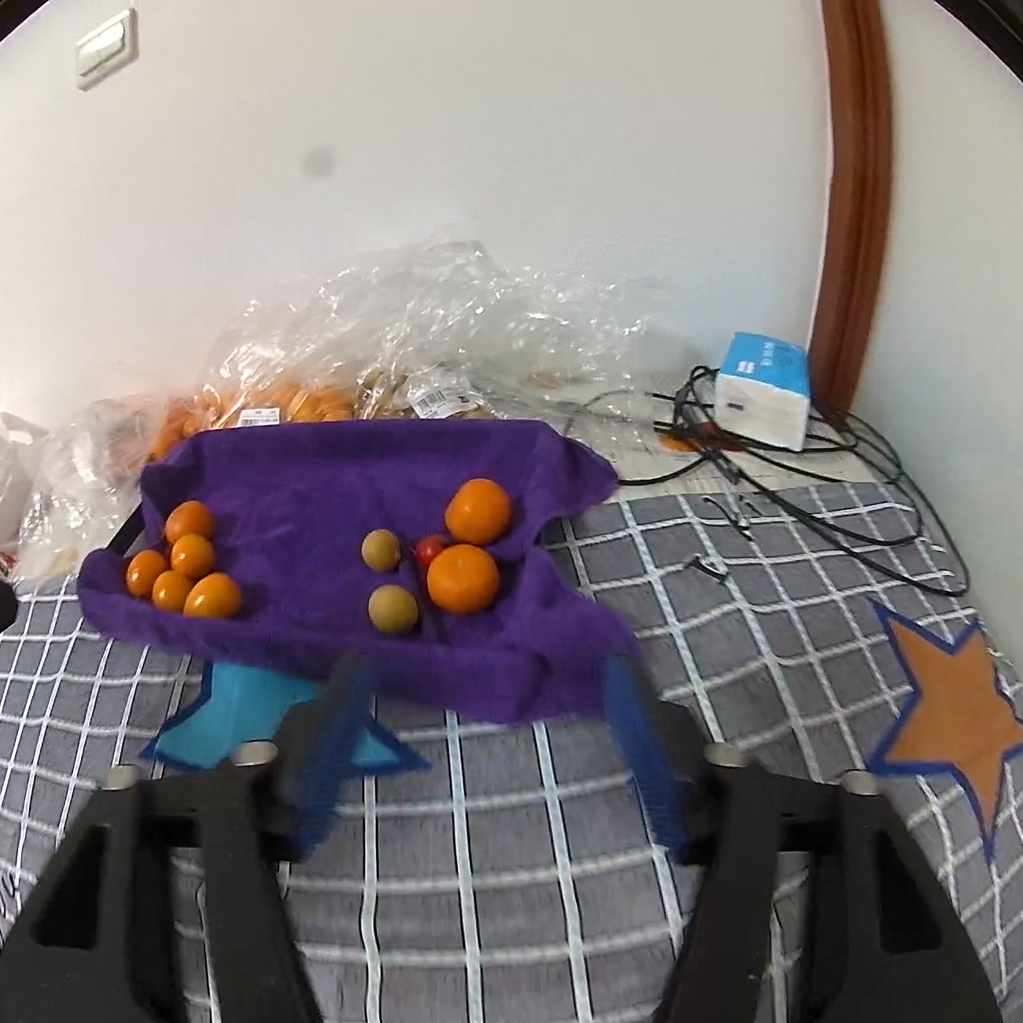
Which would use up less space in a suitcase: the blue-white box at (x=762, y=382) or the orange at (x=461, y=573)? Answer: the orange
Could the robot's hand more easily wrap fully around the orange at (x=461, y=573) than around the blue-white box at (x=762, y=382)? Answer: yes
